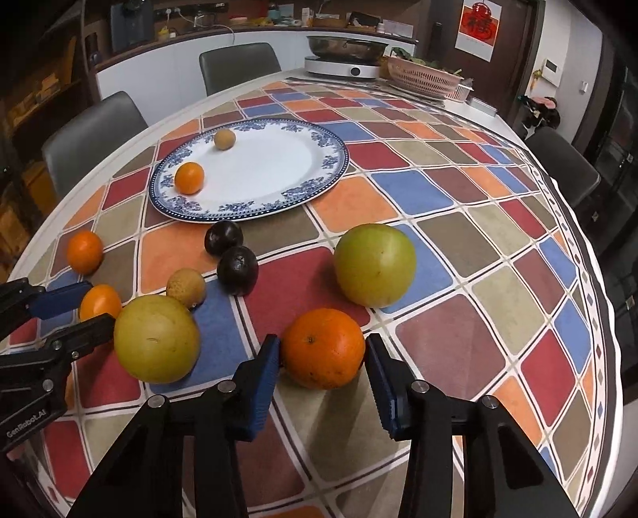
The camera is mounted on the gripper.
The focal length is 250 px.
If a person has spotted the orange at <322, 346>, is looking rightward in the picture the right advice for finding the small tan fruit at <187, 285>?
no
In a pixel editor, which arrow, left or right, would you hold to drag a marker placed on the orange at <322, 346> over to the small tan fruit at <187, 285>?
left
